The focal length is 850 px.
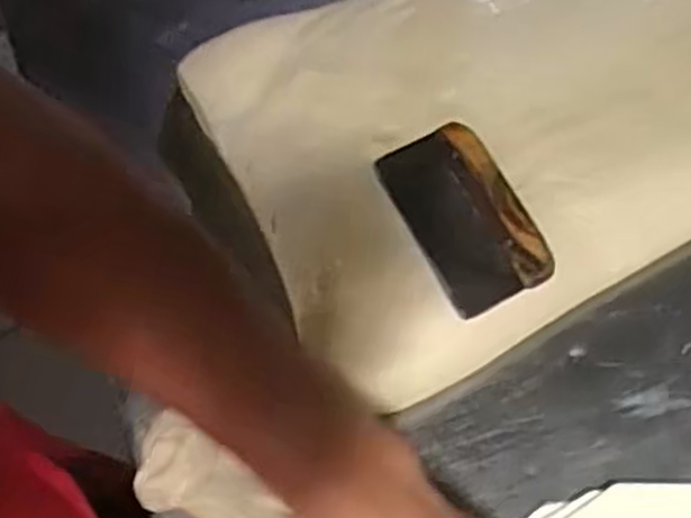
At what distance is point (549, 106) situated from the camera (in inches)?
24.64

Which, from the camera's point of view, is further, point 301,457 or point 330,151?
point 330,151

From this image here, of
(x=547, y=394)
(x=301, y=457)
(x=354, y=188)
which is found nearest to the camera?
(x=301, y=457)

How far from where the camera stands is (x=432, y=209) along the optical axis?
605 millimetres

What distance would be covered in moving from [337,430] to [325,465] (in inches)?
0.71

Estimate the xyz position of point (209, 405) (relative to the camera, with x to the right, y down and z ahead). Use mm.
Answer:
(-54, 60, 376)

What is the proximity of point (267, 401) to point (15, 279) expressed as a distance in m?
0.115

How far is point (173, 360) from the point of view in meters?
0.379

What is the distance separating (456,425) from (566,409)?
0.246ft

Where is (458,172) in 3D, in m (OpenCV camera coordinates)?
(0.082, -0.062, 0.610)

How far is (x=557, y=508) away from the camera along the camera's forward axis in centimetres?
52.1

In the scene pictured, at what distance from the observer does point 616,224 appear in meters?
0.596

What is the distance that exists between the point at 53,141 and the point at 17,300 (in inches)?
2.74

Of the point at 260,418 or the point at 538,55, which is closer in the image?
the point at 260,418

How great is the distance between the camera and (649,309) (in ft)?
1.919

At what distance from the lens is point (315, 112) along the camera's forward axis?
26.51 inches

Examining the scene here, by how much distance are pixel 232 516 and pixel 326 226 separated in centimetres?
20.1

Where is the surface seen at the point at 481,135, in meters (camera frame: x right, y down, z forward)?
(0.103, -0.093, 0.635)

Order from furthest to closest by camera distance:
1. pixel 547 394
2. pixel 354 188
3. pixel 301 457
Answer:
pixel 354 188, pixel 547 394, pixel 301 457

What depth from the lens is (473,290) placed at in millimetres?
578

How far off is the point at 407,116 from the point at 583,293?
0.635ft

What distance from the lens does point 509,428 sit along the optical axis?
22.30 inches

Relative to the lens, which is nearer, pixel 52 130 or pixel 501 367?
pixel 52 130
